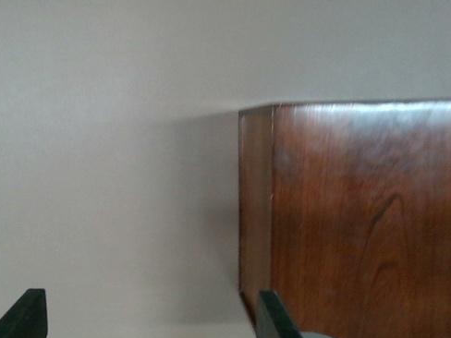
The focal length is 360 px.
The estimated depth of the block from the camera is 442 mm.
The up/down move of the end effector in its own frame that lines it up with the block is 19 mm up.
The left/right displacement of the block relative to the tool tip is 231 mm right.
